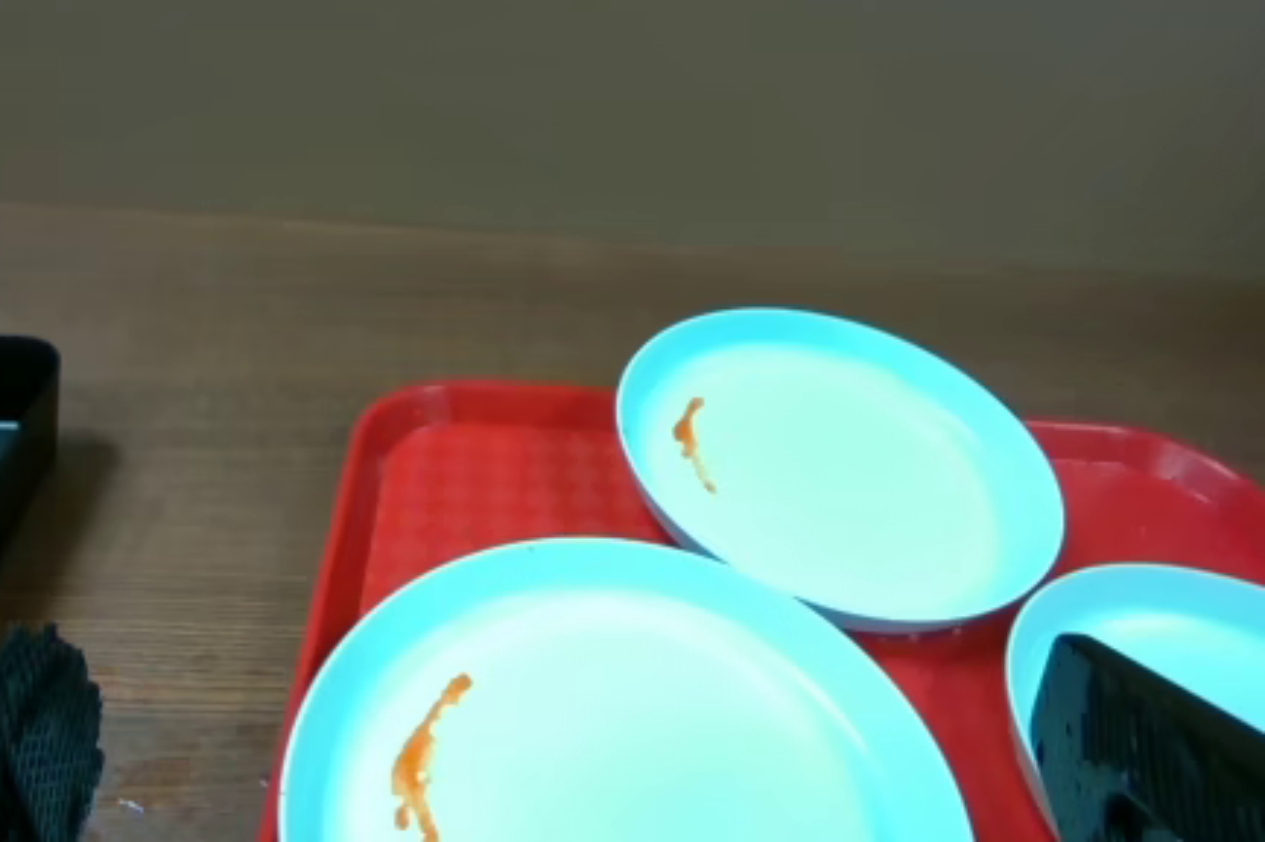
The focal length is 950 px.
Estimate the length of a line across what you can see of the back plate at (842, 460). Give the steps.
Physical size: about 18.4 cm
Edge pixels: (632, 357), (1048, 572)
Apparent size = sqrt((1048 - 632)^2 + (572 - 357)^2) = 468 px
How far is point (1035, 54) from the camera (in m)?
0.607
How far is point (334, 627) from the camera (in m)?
0.308
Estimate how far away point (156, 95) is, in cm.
56.4
